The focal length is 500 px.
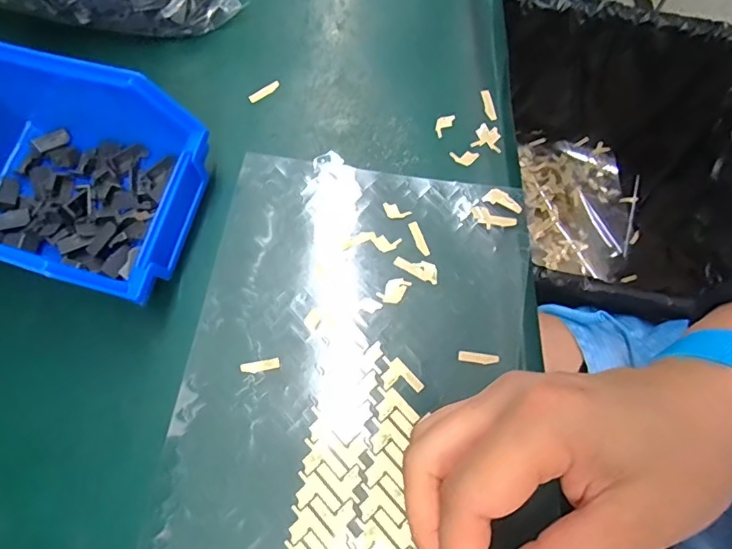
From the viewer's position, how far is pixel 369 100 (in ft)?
1.064

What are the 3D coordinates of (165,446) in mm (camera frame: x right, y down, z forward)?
(-109, 94, 269)

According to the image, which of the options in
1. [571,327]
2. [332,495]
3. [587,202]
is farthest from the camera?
[587,202]

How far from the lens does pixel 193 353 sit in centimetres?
28.3

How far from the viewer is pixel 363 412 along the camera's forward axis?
10.60 inches

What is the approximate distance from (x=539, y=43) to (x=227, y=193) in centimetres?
44.1

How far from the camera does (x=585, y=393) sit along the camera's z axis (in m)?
0.155

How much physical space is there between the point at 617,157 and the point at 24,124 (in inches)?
26.41

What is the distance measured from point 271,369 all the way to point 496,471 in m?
0.156

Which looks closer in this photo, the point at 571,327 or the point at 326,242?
the point at 326,242

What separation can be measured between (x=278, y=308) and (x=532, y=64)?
489 millimetres

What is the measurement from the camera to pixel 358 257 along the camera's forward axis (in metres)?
0.293

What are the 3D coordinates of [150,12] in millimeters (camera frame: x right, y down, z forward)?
(-139, -168, 319)

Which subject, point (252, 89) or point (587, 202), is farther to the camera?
point (587, 202)

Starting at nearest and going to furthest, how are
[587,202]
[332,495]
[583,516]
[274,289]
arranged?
[583,516] → [332,495] → [274,289] → [587,202]

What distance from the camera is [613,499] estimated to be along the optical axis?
0.150m

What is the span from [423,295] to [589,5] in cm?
41.8

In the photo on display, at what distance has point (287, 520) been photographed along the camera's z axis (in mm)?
256

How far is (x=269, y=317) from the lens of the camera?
28.5 centimetres

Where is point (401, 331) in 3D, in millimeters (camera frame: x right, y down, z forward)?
(20, 32, 282)

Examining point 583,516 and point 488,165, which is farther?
point 488,165

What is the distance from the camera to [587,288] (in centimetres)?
43.1

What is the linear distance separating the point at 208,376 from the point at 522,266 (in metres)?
0.189
